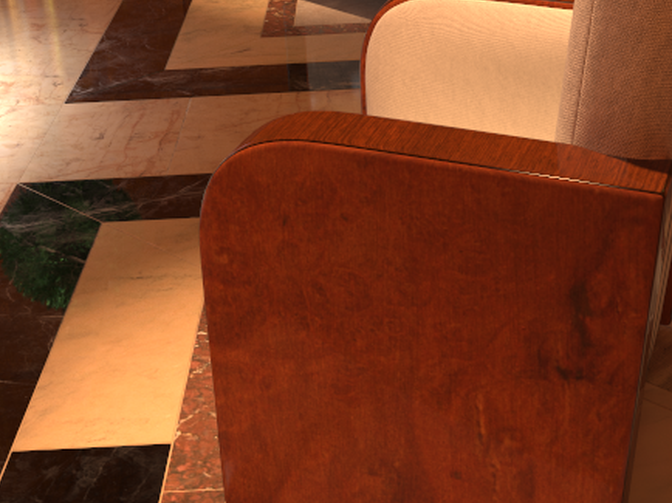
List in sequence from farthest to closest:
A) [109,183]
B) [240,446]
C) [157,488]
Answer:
[109,183] → [157,488] → [240,446]

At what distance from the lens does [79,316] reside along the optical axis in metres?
2.50

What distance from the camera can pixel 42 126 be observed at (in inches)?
133

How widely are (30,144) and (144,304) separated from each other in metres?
0.90

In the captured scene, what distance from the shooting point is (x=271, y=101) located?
11.3 ft

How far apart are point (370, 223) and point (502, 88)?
614 millimetres

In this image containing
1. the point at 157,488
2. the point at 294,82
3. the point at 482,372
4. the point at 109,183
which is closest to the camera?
the point at 482,372

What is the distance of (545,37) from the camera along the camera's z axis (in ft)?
6.82

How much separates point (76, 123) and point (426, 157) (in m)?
1.98

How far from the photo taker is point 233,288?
1.72 m

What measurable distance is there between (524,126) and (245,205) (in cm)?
66

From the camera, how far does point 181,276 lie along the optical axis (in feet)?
8.58

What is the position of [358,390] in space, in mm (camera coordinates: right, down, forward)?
(28, 170, 1727)

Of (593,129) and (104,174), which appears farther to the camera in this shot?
(104,174)

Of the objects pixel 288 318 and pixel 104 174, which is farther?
pixel 104 174

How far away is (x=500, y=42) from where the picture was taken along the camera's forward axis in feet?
6.91

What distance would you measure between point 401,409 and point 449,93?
0.65 metres

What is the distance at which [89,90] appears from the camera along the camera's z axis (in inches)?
142

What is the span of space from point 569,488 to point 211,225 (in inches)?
21.0

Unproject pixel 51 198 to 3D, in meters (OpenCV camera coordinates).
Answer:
(-0.61, -0.12, 2.98)

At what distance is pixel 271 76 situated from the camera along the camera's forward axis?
142 inches

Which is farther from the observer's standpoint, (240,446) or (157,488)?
(157,488)

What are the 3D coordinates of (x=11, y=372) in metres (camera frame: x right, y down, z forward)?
(-0.54, 0.20, 2.35)
